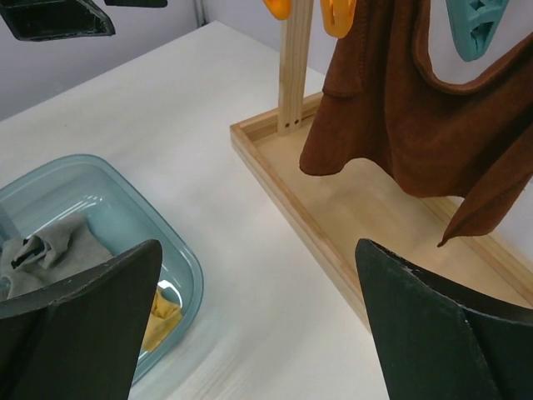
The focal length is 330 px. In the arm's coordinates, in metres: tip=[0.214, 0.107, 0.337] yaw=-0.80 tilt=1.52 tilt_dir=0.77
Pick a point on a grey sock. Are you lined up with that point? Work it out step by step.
Grey sock: pixel (50, 251)
Spot straight below the gripper: (257, 376)
Offset right in the image ≈ -0.300 m
Offset up in the image ≈ 0.150 m
Image right, in the arm's axes = (cos(yaw), sin(yaw)) = (cos(-0.80), sin(-0.80)) = (0.697, -0.717)
Image up, in the arm's axes = (-sin(yaw), cos(yaw)) = (0.717, 0.697)
Move = offset right × image right + offset up × image up = -0.300 × (0.697, -0.717) + 0.150 × (0.717, 0.697) = (-0.102, 0.320) m
Goal = tip + move = (0.214, 0.107) + (-0.102, 0.320) = (0.112, 0.427) m
Distance to move = √((-0.102)² + 0.320²) = 0.336 m
Lined up (within 0.02 m)? 0.336 ≥ 0.02, so no
